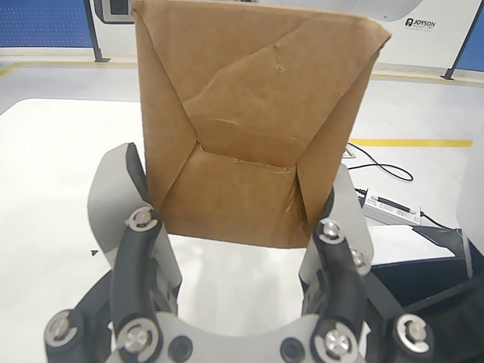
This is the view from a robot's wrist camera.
| the worktop at (0, 212)/the carton at (253, 91) farther from lens | The worktop |
| the carton at (253, 91) est. width | 7.4 cm |
